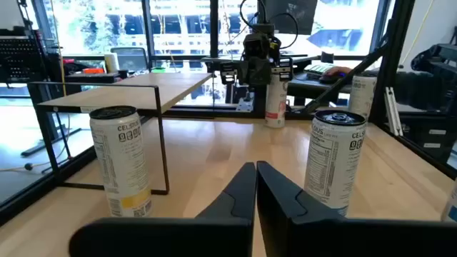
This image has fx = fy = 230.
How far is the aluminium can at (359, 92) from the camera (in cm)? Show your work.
Real size ≈ 5.4 cm
Edges: (351, 91), (372, 95)
Size in the image = √((372 − 351)² + (95 − 91)²) = 21 px
Distance from the camera = focal length × real size ÷ size in the image = 230 × 5.4 ÷ 21 = 59.1 cm
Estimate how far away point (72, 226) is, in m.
0.316
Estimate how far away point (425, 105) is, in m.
0.813
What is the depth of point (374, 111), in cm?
72.0
